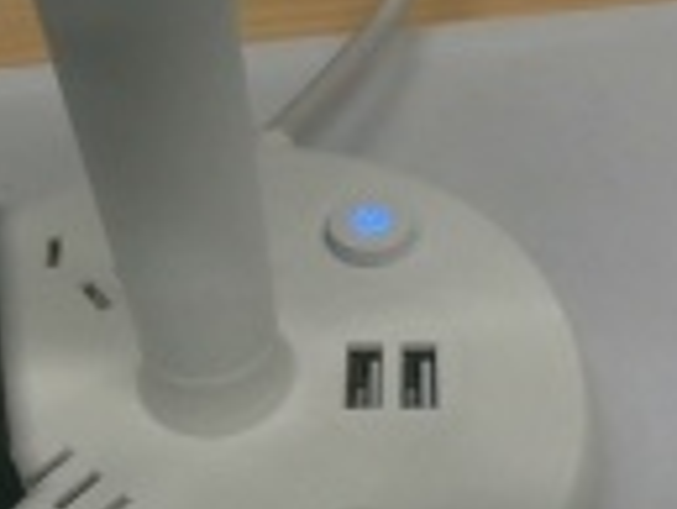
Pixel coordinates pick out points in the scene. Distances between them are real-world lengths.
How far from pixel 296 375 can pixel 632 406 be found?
68 millimetres

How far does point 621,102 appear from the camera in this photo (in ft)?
0.90

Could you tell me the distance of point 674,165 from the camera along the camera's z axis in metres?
0.26

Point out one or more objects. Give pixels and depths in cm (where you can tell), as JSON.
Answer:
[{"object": "stem", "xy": [139, 123], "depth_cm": 13.6}, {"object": "cord", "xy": [375, 18]}]

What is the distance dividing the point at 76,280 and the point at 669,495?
4.27 inches

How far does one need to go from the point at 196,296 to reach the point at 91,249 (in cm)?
5.3

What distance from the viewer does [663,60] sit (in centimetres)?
28.4

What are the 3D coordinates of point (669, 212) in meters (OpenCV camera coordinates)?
(0.072, -0.009, 0.245)

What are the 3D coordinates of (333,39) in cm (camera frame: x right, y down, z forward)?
(-0.1, -5.7, 29.9)

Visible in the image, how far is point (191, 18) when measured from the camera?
0.13 meters

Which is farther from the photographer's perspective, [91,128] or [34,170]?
[34,170]

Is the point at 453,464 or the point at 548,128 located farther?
the point at 548,128

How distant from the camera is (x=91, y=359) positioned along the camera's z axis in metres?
0.18

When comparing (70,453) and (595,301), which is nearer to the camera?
(70,453)

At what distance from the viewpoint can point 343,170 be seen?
216 millimetres

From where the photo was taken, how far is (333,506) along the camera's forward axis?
16.4 centimetres

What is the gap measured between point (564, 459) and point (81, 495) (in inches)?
2.77

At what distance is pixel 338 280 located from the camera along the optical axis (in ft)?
0.64
